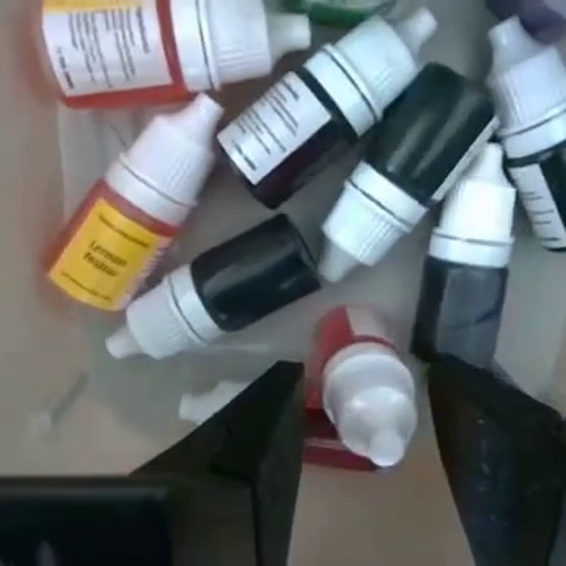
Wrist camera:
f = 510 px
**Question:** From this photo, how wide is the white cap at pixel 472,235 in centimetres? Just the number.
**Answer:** 1.3

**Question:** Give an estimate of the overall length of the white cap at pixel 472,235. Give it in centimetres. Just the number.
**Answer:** 2.4

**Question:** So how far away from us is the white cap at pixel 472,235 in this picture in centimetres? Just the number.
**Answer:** 10.4

